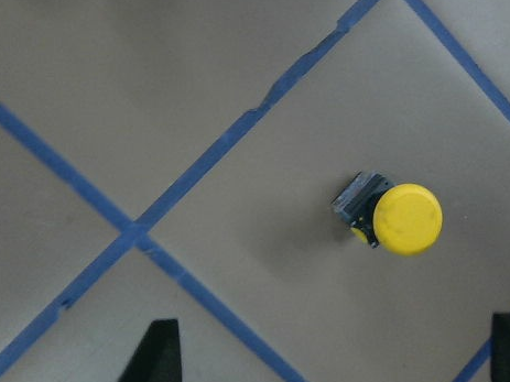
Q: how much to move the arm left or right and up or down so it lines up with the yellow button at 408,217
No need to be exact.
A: 48 millimeters to the right; 7 millimeters up
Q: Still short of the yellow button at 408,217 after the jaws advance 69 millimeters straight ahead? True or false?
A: true
